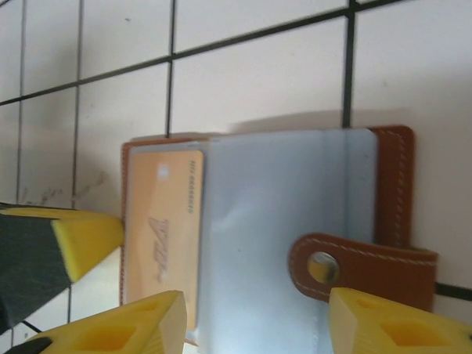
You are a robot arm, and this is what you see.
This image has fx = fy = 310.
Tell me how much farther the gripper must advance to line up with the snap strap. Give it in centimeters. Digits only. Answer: 1.0
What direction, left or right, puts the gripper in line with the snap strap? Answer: right
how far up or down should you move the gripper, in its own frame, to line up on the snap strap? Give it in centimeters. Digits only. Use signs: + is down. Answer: -0.5
